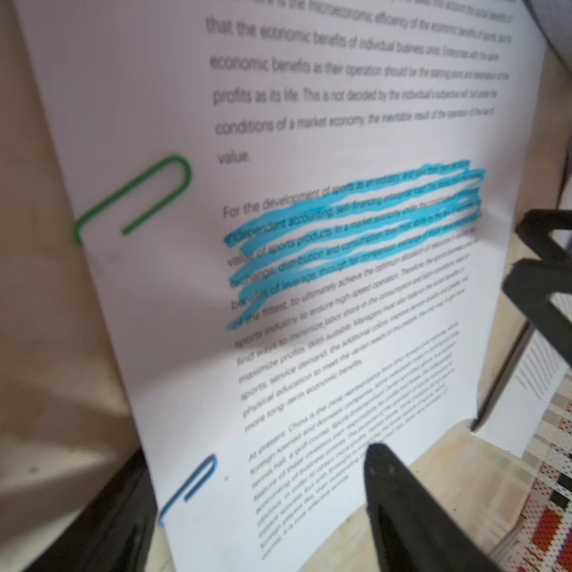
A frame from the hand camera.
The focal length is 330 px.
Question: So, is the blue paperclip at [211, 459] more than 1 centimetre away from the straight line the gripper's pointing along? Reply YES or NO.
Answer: YES

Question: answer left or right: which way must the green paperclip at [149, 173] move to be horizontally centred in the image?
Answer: Right

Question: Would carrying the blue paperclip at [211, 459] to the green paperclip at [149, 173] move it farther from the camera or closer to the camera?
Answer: Closer

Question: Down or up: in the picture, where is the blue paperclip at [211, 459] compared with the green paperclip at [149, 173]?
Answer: Down

